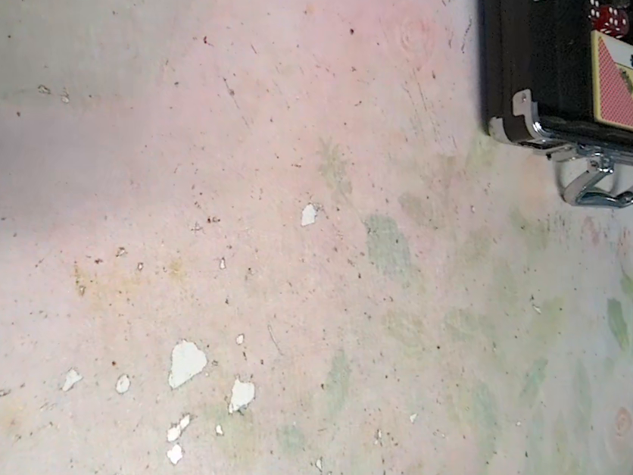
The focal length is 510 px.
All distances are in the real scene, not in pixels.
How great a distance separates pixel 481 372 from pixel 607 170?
0.17 metres

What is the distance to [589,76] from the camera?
0.43m

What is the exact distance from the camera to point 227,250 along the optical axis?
0.794ft

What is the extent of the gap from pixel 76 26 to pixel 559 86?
0.34 m

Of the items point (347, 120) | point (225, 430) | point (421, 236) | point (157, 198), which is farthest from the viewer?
point (421, 236)

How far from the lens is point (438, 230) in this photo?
35.3 cm

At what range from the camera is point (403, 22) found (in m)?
0.33

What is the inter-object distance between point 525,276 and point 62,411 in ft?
1.12

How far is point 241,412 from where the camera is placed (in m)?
0.25

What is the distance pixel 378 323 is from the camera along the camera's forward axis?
31.5 centimetres

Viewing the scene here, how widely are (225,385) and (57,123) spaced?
13.6cm

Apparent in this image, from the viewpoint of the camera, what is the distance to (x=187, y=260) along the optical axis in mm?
227

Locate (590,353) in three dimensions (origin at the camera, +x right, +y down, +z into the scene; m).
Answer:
(0.208, 0.085, 0.488)

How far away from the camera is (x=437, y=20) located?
0.35 metres

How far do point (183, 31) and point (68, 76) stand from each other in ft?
0.20

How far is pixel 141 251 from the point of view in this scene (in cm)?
21.1

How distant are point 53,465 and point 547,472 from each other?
370 millimetres

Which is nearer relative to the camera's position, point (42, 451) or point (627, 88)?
point (42, 451)

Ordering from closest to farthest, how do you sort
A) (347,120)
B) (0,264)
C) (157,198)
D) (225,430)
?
1. (0,264)
2. (157,198)
3. (225,430)
4. (347,120)

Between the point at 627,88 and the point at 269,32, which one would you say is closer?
the point at 269,32

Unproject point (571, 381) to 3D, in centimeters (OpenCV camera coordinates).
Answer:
(18.5, 10.1, 46.6)

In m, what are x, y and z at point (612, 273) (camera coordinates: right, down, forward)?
(0.238, 0.026, 0.517)

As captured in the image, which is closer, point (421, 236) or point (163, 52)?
point (163, 52)
